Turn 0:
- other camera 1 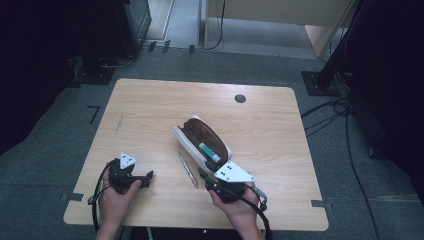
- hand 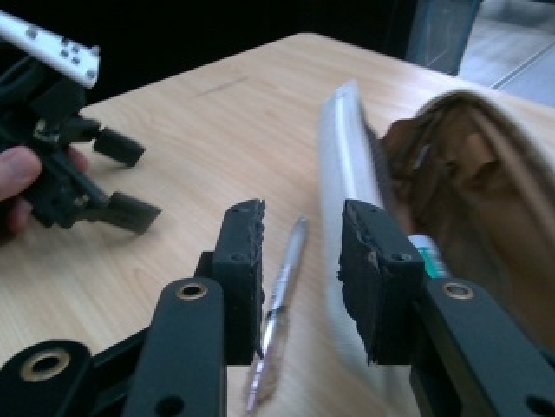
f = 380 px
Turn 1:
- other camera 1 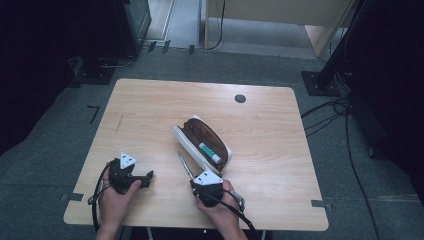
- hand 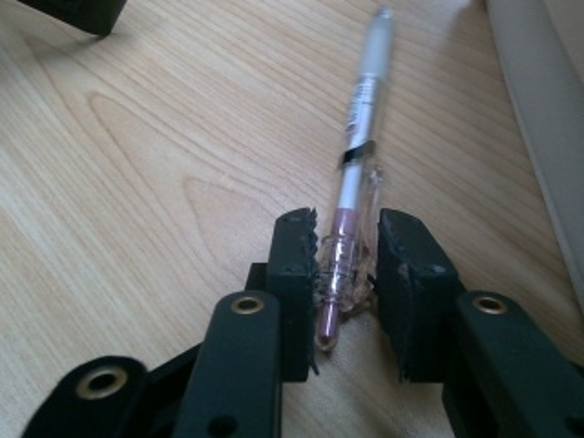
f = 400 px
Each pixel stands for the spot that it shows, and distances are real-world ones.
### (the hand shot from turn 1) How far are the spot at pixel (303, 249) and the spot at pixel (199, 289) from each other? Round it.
I get 2 inches.

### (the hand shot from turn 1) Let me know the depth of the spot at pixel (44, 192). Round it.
5 inches, roughly.

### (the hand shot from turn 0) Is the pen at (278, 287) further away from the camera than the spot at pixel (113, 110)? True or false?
False

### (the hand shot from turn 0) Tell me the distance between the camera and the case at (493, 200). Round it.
That's 8 inches.

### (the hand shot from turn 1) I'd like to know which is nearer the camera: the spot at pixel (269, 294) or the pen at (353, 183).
It looks like the spot at pixel (269, 294) is nearer.

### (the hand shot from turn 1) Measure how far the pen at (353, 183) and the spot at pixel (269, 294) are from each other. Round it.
Roughly 2 inches.

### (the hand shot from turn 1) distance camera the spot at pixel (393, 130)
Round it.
Looks like 6 inches.

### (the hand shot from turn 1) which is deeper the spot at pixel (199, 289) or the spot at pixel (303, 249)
I'd go with the spot at pixel (199, 289).

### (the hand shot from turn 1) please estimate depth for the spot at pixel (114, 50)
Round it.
7 inches.

